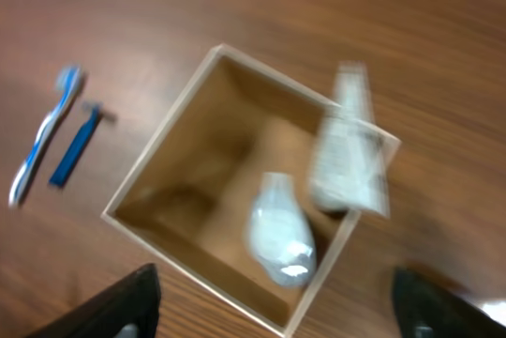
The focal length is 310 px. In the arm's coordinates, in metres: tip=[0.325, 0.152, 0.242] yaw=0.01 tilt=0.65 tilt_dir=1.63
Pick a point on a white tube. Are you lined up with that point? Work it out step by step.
White tube: at (348, 154)
Spot straight below the gripper: (290, 256)
Error right in the picture ≈ 0.035 m
Error up in the picture ≈ 0.061 m
Picture right, in the arm's axes = (cos(yaw), sin(yaw)) = (cos(0.01), sin(0.01)) = (1.000, 0.010)
Picture up, in the arm's axes = (-sin(yaw), cos(yaw)) = (-0.010, 1.000)
Move = error right * picture right + error up * picture up = 0.035 * (1.000, 0.010) + 0.061 * (-0.010, 1.000) = (0.034, 0.061) m
New position = tip + move = (0.325, 0.152) + (0.034, 0.061) = (0.359, 0.213) m
Length of the move = sqrt(0.034^2 + 0.061^2) = 0.070 m
Lined up (within 0.02 m)? 0.070 >= 0.02, so no
